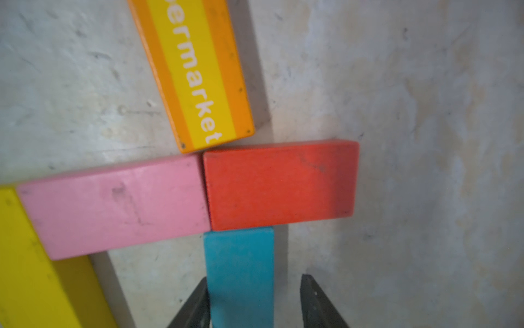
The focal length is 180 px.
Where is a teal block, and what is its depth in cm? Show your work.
Position in the image: (239, 251)
Edge pixels: (207, 277), (273, 277)
Apparent size = 273 − 207 = 66 px
Real size ≈ 2.8 cm
Depth = focal length × real size ÷ apparent size = 180 × 2.8 ÷ 66 = 7.6 cm
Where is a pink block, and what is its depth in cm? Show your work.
Position in the image: (99, 210)
Edge pixels: (107, 167), (122, 247)
Apparent size = √((122 − 107)² + (247 − 167)²) = 81 px
Real size ≈ 2.9 cm
Depth = focal length × real size ÷ apparent size = 180 × 2.9 ÷ 81 = 6.4 cm
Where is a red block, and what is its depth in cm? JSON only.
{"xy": [271, 185], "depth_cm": 6.9}
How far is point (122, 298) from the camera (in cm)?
9.0
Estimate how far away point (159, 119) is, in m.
0.07
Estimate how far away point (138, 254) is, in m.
0.09
